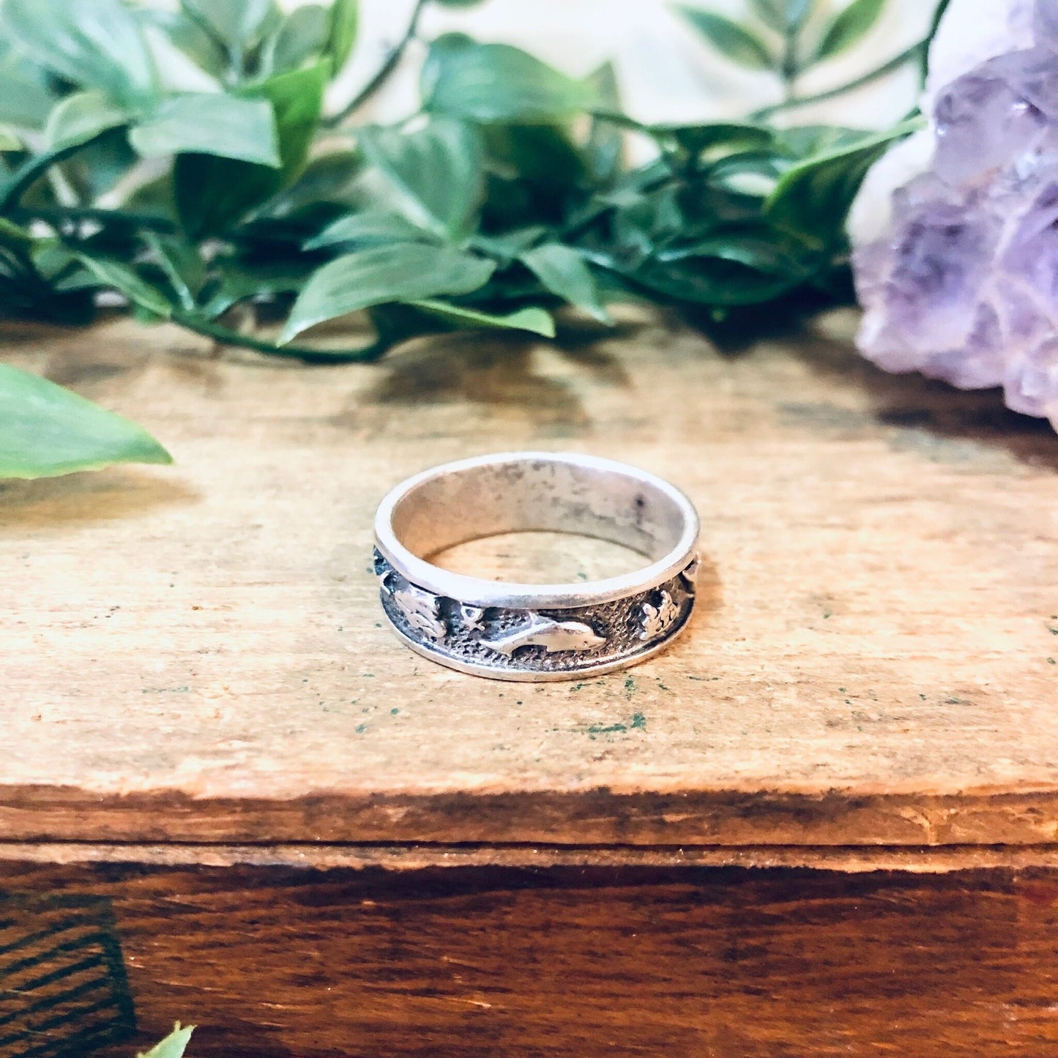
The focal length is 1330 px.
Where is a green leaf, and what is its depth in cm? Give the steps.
Pixel: (384, 280)
Edges: (295, 302), (490, 261)
Apparent span = √((490 - 295)² + (302 - 261)²) = 199 px
Actual span ≈ 1.7 cm
Depth = focal length × actual span / apparent span = 1330 × 1.7 / 199 = 11.4 cm
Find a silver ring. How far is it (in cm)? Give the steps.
Pixel: (537, 611)
Edges: (375, 563), (695, 566)
Apparent span = √((695 - 375)² + (566 - 563)²) = 320 px
Actual span ≈ 2.2 cm
Depth = focal length × actual span / apparent span = 1330 × 2.2 / 320 = 9.1 cm
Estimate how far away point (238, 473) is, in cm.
11.1
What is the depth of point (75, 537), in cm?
10.2
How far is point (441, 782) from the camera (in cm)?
8.2
